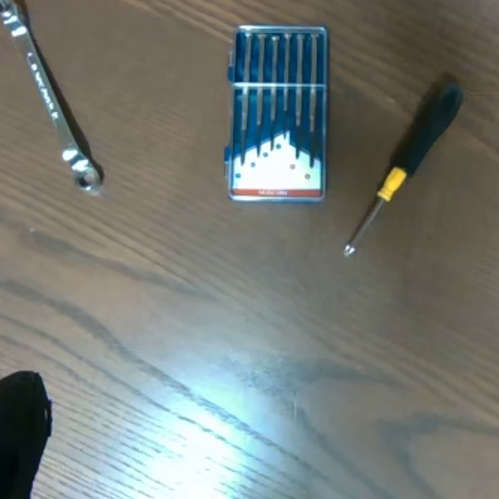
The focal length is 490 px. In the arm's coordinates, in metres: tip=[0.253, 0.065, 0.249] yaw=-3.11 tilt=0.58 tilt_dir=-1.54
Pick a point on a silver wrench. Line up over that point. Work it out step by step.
Silver wrench: at (88, 178)
Spot straight below the gripper: (282, 320)
Gap right in the picture ≈ -0.147 m
Gap up in the picture ≈ 0.103 m
Picture right, in the arm's axes = (cos(yaw), sin(yaw)) = (cos(-3.11), sin(-3.11)) = (-1.000, -0.032)
Picture up, in the arm's axes = (-sin(yaw), cos(yaw)) = (0.032, -1.000)
Move = gap right × picture right + gap up × picture up = -0.147 × (-1.000, -0.032) + 0.103 × (0.032, -1.000) = (0.150, -0.098) m
Target = tip + move = (0.253, 0.065) + (0.150, -0.098) = (0.403, -0.033) m
Length of the move = √(0.150² + (-0.098)²) = 0.179 m
Already lined up (within 0.02 m)? 0.179 ≥ 0.02, so no
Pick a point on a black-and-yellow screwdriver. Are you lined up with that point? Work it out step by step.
Black-and-yellow screwdriver: at (439, 111)
Spot straight below the gripper: (282, 320)
Gap right in the picture ≈ 0.117 m
Gap up in the picture ≈ 0.157 m
Picture right, in the arm's axes = (cos(yaw), sin(yaw)) = (cos(-3.11), sin(-3.11)) = (-1.000, -0.032)
Picture up, in the arm's axes = (-sin(yaw), cos(yaw)) = (0.032, -1.000)
Move = gap right × picture right + gap up × picture up = 0.117 × (-1.000, -0.032) + 0.157 × (0.032, -1.000) = (-0.112, -0.161) m
Target = tip + move = (0.253, 0.065) + (-0.112, -0.161) = (0.141, -0.096) m
Length of the move = √((-0.112)² + (-0.161)²) = 0.196 m
Lined up (within 0.02 m)? 0.196 ≥ 0.02, so no
